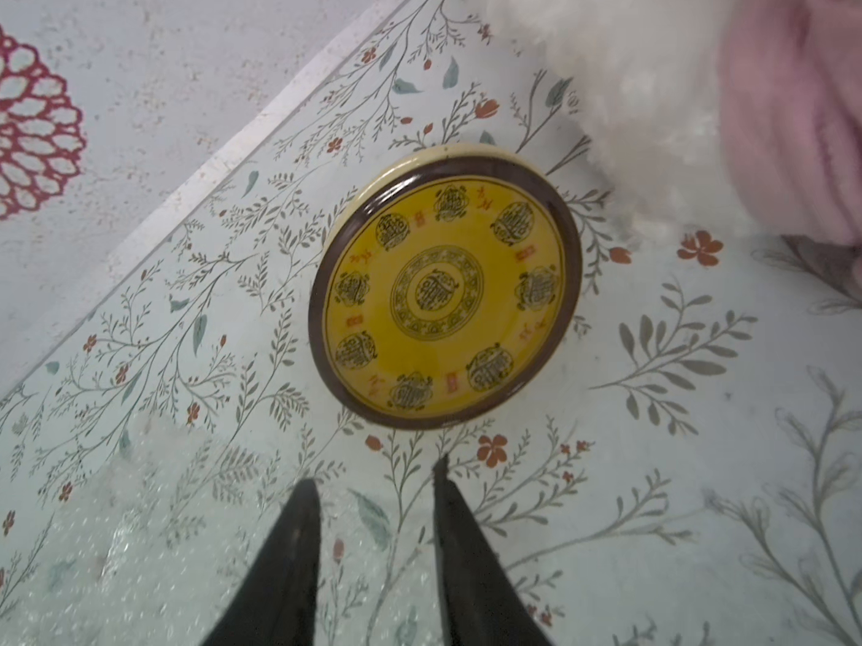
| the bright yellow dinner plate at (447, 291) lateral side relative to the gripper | Right |
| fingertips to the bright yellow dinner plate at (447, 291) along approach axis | 13.5 cm |
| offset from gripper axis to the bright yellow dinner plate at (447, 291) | Right 3.7 cm, then down 2.2 cm |
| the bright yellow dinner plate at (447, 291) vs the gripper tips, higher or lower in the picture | Higher |
